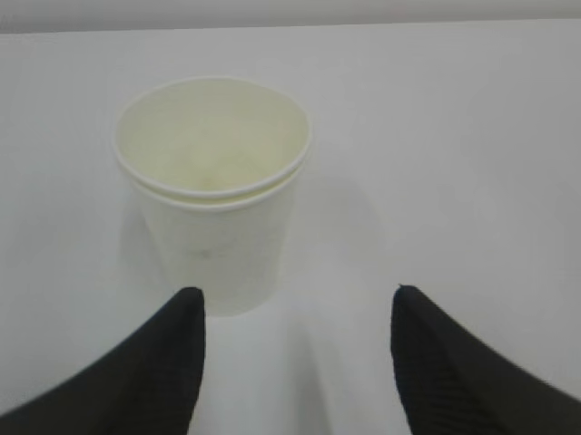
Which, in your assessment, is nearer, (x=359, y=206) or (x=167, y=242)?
(x=167, y=242)

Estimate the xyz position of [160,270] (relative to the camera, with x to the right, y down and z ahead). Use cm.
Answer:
(-6.3, 3.3, 21.5)

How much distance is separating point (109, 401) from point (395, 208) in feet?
0.69

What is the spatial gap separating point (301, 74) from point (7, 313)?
26.5 centimetres

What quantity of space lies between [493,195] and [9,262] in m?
0.27

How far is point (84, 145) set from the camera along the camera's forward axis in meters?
0.28

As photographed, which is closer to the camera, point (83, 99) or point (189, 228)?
point (189, 228)

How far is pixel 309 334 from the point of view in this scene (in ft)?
0.64

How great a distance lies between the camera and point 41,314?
194 millimetres

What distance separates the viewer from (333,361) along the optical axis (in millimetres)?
188

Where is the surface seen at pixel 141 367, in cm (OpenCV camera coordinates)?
(-2.6, 2.9, 7.9)

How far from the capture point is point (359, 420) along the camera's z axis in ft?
0.56

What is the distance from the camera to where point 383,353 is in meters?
0.19

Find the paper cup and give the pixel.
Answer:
(213, 190)

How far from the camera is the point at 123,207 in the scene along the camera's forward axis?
0.24 m

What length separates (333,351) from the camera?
191 millimetres

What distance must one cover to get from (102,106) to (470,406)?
305 millimetres

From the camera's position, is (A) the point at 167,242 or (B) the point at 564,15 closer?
(A) the point at 167,242
